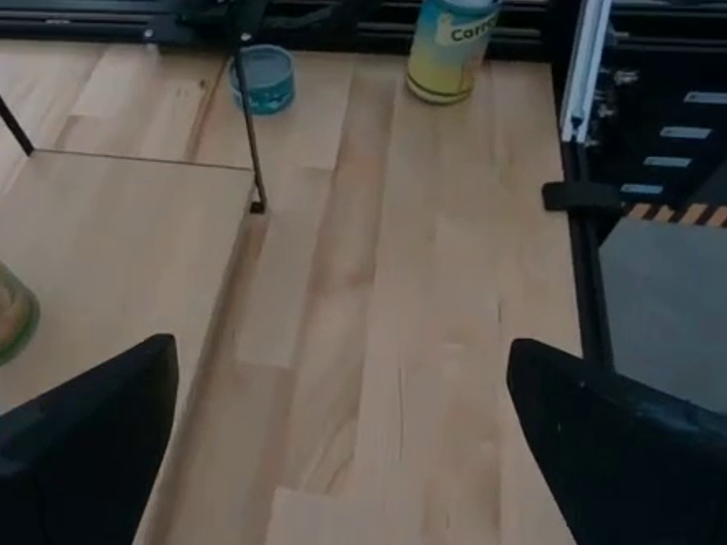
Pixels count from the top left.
Estimate the camera's range to point 134,78. (in millimetres)
=> 549 millimetres
distance from camera to point 384,542? (in millimetres)
=> 324 millimetres
In this picture, how far from the camera is point 35,294? (in millimetres)
=> 353 millimetres
How far back from the lens is point 503,194? (in millimetres)
=> 477 millimetres
